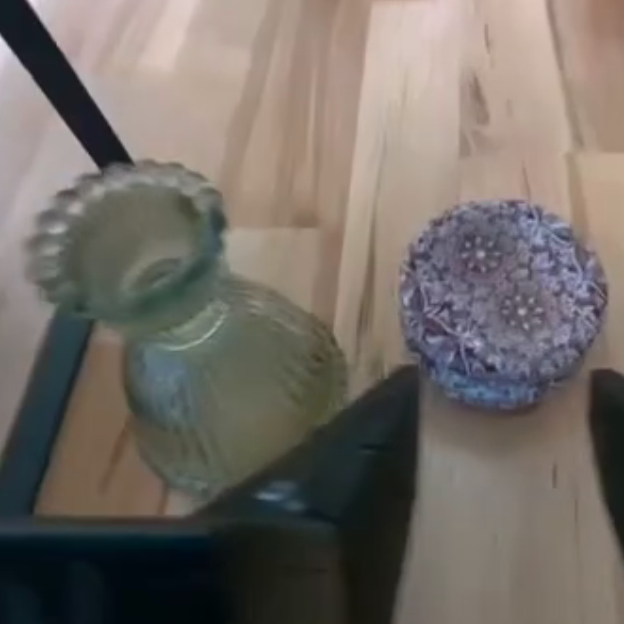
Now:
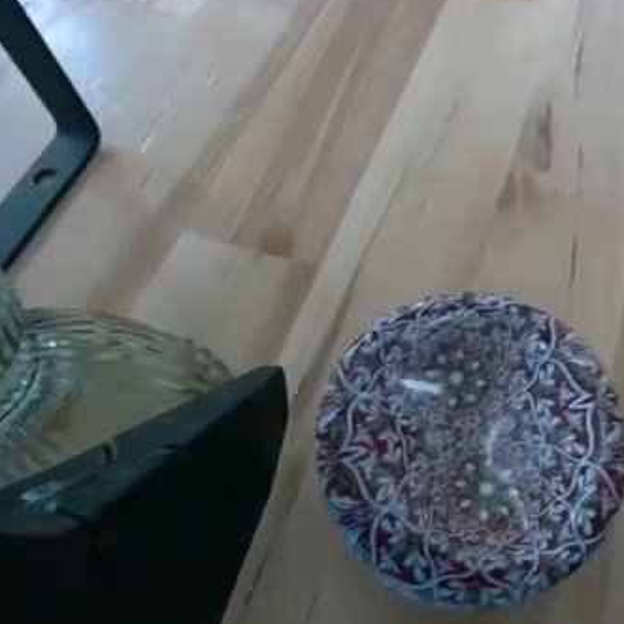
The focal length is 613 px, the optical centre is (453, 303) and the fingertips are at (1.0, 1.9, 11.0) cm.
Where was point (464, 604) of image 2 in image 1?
[531, 374]
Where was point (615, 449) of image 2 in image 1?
[595, 270]
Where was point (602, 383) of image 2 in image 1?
[574, 234]
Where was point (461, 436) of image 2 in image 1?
[496, 286]
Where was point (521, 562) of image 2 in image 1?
[558, 345]
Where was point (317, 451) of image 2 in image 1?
[408, 318]
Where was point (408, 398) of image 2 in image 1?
[454, 273]
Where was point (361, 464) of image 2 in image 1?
[440, 315]
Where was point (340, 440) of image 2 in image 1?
[421, 305]
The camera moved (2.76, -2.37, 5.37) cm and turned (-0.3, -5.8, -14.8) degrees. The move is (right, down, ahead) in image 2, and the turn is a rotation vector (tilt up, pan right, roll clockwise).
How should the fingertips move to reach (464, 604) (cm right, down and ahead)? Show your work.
Same point in image 1: (531, 374)
Lens distortion: small
Without the rotation = (531, 374) rotated by (0.3, 5.8, 14.8) degrees = (573, 398)
Shift in y = 398 - 604 = -206 px
Pixels from centre = 398 - 303 = 95 px
Depth = (focal length * move down - pixels from centre * move ahead) / shift = (613 * (-2.37) - 95 * 5.37) / (-206) = (-1452.81 - 510.15) / (-206) = -1962.96 / (-206) = 9.5 cm
Right of the camera = (x - centre x) * depth / focal length = (464 - 453) * 9.5 / 613 = 0.2 cm
Down from the camera = (y - centre y) * depth / focal length = (604 - 303) * 9.5 / 613 = 4.7 cm
From the fingertips = (right, down, depth) - fingertips = (0.2, 4.7, 9.5) - (1.0, 1.9, 11.0) = (-0.8, 2.8, -1.5) cm
Between the fingers? no
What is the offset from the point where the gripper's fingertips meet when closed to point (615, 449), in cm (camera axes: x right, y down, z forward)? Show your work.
Same point in image 1: (595, 270)
Lens distortion: small
Without the rotation = (595, 270) rotated by (0.3, 5.8, 14.8) degrees = (666, 312)
Shift in y = 312 - 449 = -137 px
Pixels from centre = 312 - 303 = 9 px
Depth = (focal length * move down - pixels from centre * move ahead) / shift = (613 * (-2.37) - 9 * 5.37) / (-137) = (-1452.81 - 48.33) / (-137) = -1501.14 / (-137) = 11.0 cm
Right of the camera = (x - centre x) * depth / focal length = (615 - 453) * 11.0 / 613 = 2.9 cm
Down from the camera = (y - centre y) * depth / focal length = (449 - 303) * 11.0 / 613 = 2.6 cm
From the fingertips = (right, down, depth) - fingertips = (2.9, 2.6, 11.0) - (1.0, 1.9, 11.0) = (1.9, 0.7, 0.0) cm
Between the fingers? yes
